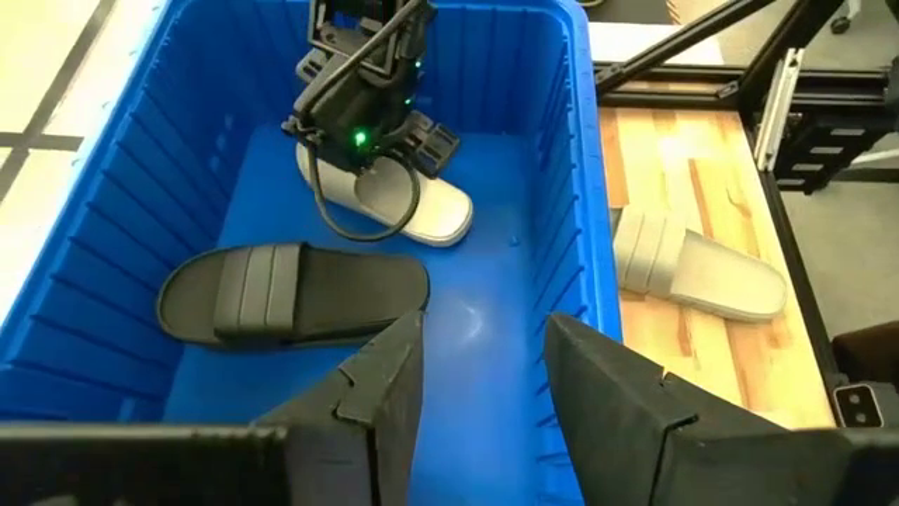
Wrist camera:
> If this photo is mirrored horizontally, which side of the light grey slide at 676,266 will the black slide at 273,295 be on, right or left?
right
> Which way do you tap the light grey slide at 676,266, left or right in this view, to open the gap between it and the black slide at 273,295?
right
